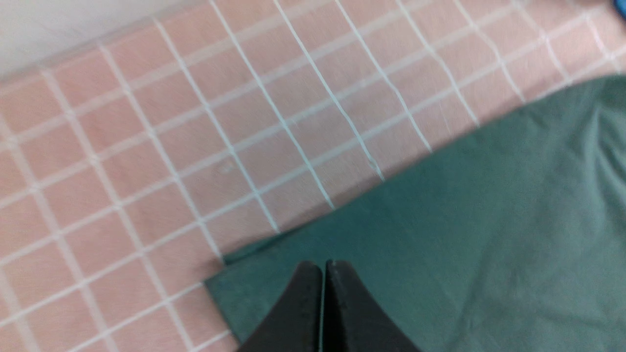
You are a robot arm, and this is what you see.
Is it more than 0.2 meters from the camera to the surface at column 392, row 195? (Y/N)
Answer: Y
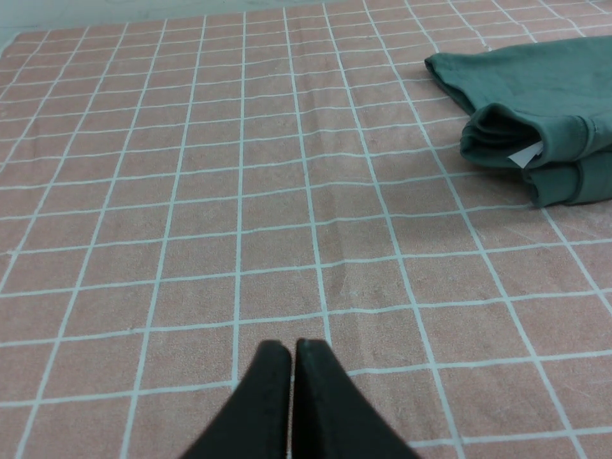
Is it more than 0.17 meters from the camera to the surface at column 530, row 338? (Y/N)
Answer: Y
